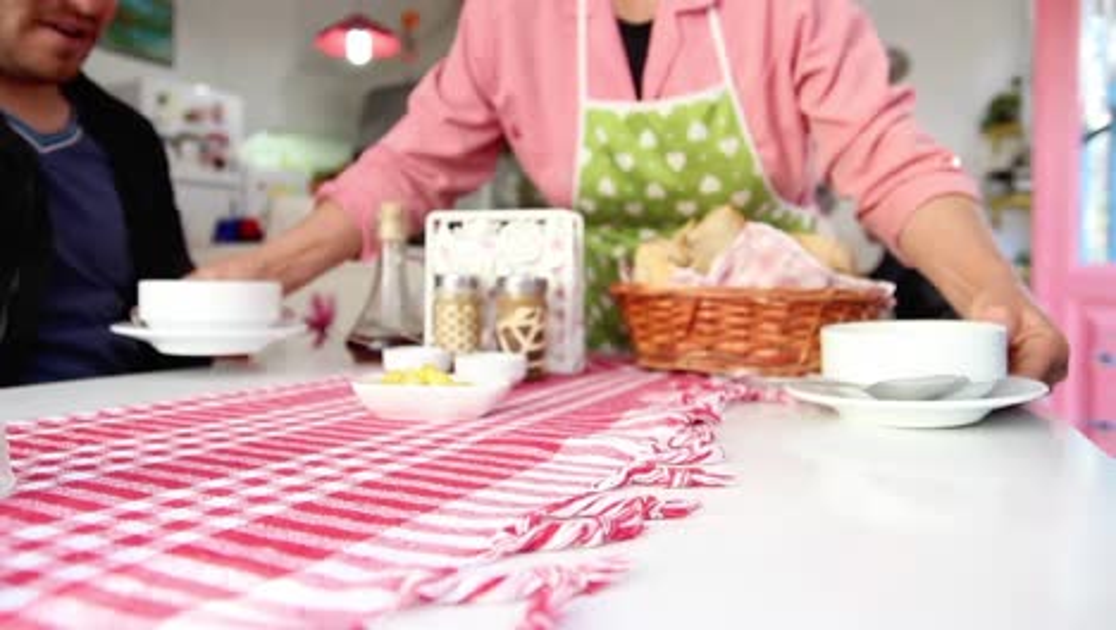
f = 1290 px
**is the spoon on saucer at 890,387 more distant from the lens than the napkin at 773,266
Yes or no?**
no

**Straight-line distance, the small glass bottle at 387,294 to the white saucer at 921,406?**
59 cm

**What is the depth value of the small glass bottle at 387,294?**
128 cm

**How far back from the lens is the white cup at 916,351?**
91 cm

